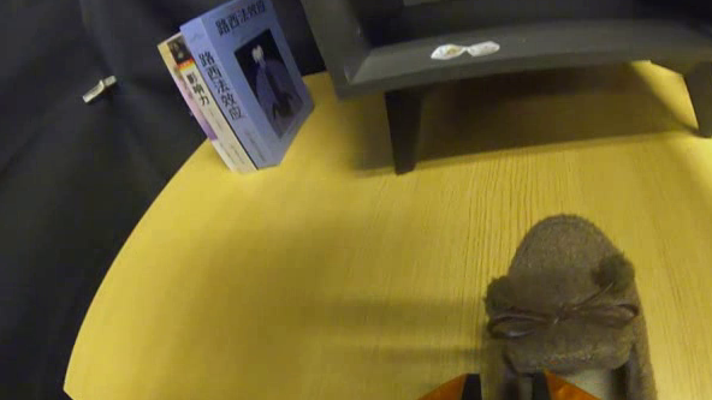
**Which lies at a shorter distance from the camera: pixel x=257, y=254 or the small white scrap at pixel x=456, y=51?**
When pixel x=257, y=254 and the small white scrap at pixel x=456, y=51 are compared by distance to the camera, the closer is the small white scrap at pixel x=456, y=51.

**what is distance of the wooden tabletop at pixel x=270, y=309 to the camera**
Along the camera's viewing axis, the wooden tabletop at pixel x=270, y=309 is 33.3 cm out.

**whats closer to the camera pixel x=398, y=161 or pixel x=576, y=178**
Comparing how far pixel x=398, y=161 and pixel x=576, y=178 are from the camera, the nearer is pixel x=576, y=178.

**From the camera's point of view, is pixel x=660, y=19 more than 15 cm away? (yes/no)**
Yes

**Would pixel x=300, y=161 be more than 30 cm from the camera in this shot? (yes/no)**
Yes

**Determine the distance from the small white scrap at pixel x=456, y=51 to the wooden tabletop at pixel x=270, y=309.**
The distance of the small white scrap at pixel x=456, y=51 from the wooden tabletop at pixel x=270, y=309 is about 29.7 cm.

